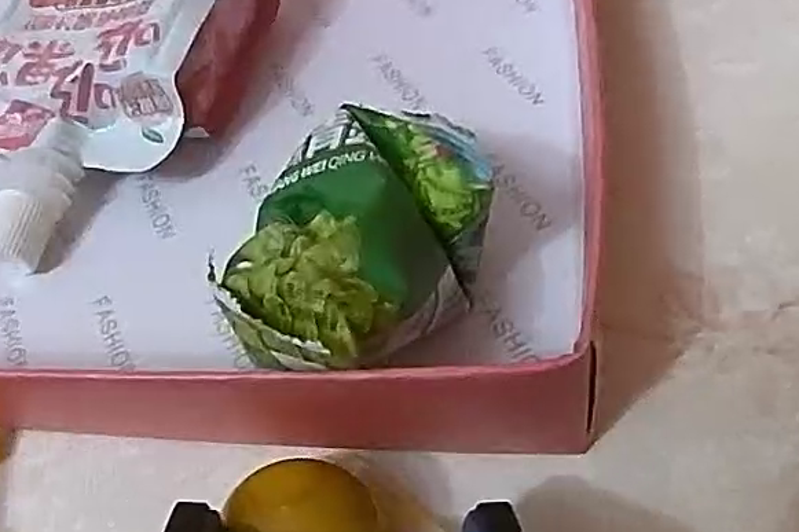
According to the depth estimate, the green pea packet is 0.126 meters from the camera.
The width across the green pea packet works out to 0.039 meters.
